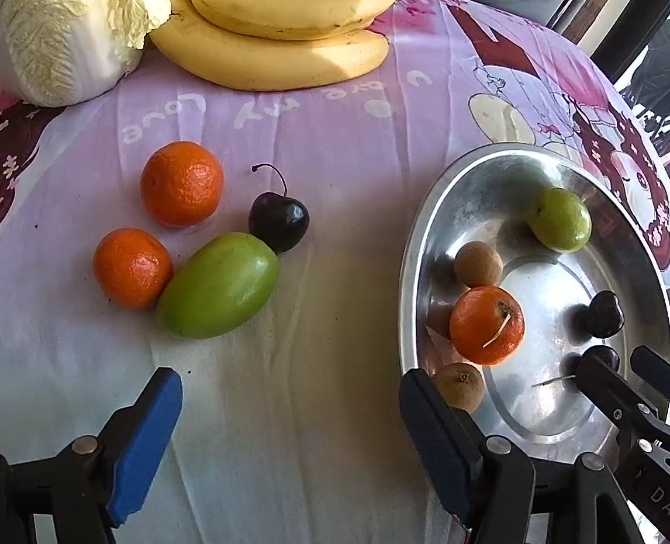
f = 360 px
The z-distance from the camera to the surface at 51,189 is 0.152 m.
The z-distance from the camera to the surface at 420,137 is 0.205 m.
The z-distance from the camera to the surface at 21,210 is 0.144 m.
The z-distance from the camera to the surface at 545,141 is 0.232 m.
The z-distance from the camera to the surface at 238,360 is 0.148 m.
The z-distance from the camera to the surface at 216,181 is 0.150 m.
